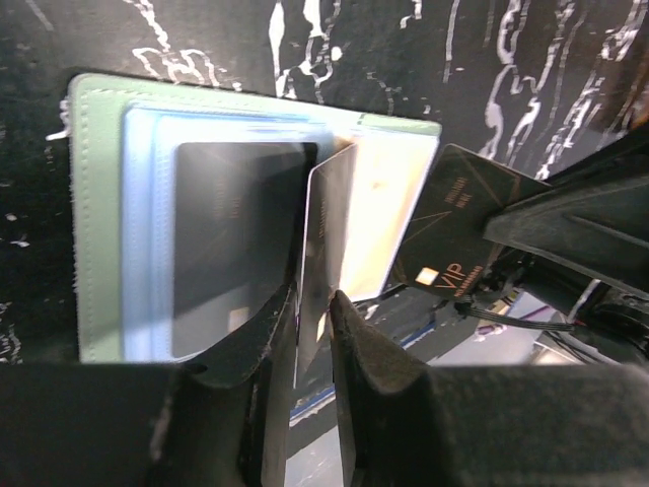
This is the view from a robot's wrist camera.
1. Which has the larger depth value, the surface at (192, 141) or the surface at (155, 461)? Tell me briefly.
The surface at (192, 141), by depth.
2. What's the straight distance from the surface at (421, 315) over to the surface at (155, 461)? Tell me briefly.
Just about 30.0 centimetres.
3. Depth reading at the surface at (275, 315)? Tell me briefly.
Its depth is about 11.4 centimetres.
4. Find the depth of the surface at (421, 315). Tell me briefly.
31.6 centimetres.
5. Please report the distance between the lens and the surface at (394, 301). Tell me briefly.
Depth: 27.6 centimetres.
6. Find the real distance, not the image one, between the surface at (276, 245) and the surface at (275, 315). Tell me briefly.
Somewhere around 5.7 centimetres.
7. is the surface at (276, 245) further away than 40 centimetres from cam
no
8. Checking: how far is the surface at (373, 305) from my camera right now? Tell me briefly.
The depth is 26.0 centimetres.
